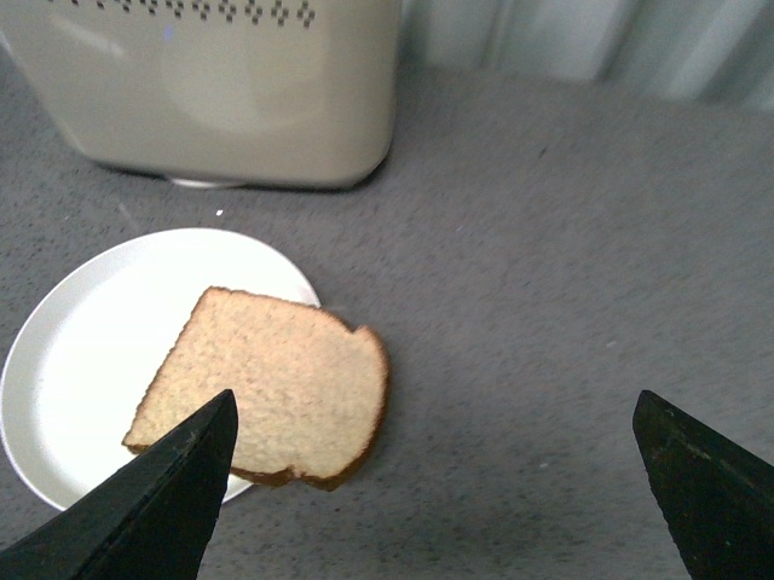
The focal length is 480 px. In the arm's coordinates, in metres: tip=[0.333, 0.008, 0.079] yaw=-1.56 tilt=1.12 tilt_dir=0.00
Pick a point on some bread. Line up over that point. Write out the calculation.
Bread: at (307, 377)
Where the gripper would land: (396, 533)
Gap right in the picture ≈ -0.050 m
Gap up in the picture ≈ 0.074 m
Picture right, in the arm's axes = (cos(yaw), sin(yaw)) = (cos(-1.56), sin(-1.56)) = (0.011, -1.000)
Picture up, in the arm's axes = (-sin(yaw), cos(yaw)) = (1.000, 0.011)
Move = gap right × picture right + gap up × picture up = -0.050 × (0.011, -1.000) + 0.074 × (1.000, 0.011) = (0.073, 0.051) m
Target = tip + move = (0.333, 0.008) + (0.073, 0.051) = (0.406, 0.059) m
Length of the move = √(0.073² + 0.051²) = 0.089 m
Lined up to begin with (within 0.02 m)? 0.089 ≥ 0.02, so no
